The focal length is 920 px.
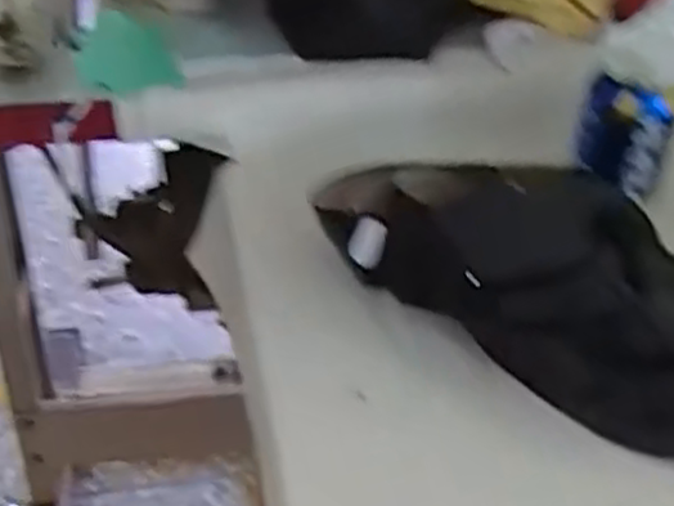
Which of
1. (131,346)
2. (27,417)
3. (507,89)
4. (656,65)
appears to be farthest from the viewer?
(131,346)

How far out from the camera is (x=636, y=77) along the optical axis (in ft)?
1.991

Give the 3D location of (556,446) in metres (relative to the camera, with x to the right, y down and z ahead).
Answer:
(0.120, 0.106, 0.510)

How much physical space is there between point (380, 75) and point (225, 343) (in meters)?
0.907

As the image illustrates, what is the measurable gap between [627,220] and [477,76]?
210 mm

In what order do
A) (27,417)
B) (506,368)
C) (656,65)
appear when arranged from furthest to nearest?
(27,417)
(656,65)
(506,368)

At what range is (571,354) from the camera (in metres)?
0.517

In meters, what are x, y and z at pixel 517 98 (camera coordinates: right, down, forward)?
(0.137, -0.118, 0.708)

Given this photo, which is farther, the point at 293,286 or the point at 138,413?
the point at 138,413

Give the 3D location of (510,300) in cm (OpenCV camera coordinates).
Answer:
(9.7, 2.7, 52.3)

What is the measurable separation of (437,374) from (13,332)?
63.0 cm

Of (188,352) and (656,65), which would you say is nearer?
(656,65)

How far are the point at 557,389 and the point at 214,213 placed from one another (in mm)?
324

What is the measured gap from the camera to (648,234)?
562 mm

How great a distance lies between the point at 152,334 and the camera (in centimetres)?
158.1

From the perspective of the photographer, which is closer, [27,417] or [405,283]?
[405,283]

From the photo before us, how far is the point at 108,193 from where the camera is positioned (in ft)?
2.895

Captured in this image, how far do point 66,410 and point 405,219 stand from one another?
708 millimetres

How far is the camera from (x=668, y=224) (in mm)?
648

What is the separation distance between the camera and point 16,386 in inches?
41.27

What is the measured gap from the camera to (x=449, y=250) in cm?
54.0

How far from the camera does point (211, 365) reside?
4.757 ft

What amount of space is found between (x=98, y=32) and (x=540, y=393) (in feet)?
1.615
